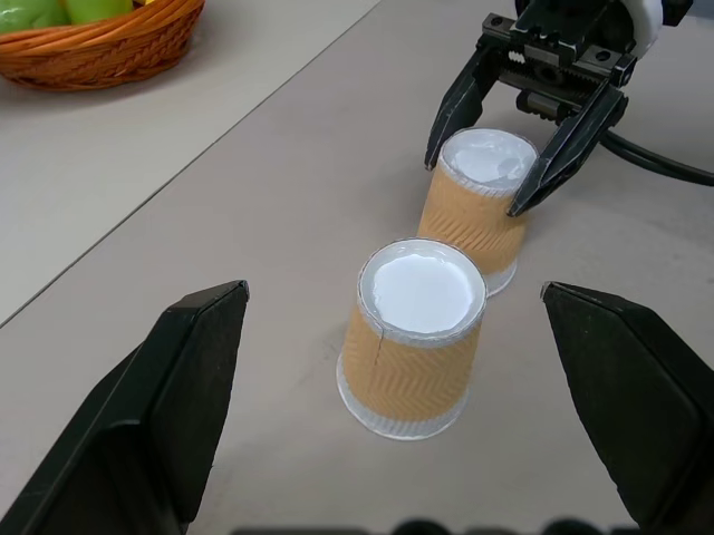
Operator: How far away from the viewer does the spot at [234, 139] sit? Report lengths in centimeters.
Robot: Estimated at 37.4cm.
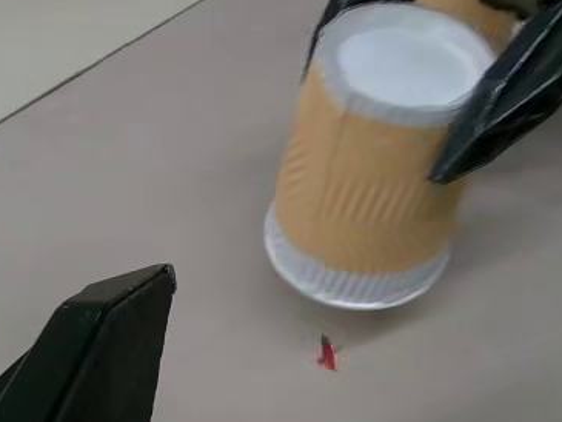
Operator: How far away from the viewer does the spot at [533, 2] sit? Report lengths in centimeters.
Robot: Estimated at 20.5cm.
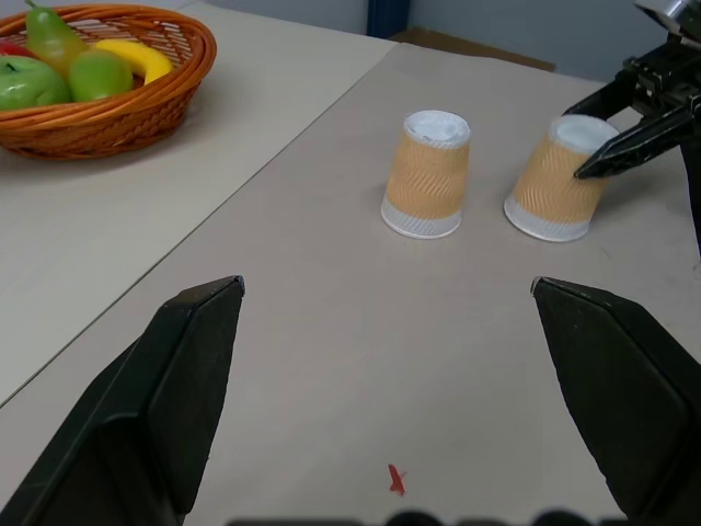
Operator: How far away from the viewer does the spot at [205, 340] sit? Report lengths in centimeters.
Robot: Estimated at 7.7cm.
